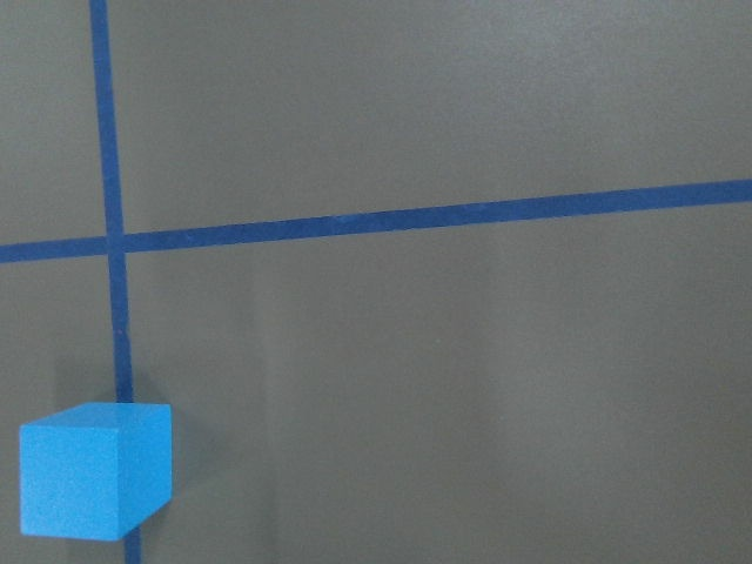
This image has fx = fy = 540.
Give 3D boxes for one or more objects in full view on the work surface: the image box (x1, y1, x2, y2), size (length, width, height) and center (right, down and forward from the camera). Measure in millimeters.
blue cube: [20, 403, 172, 540], [52, 50, 50], [-132, 88, 265] mm

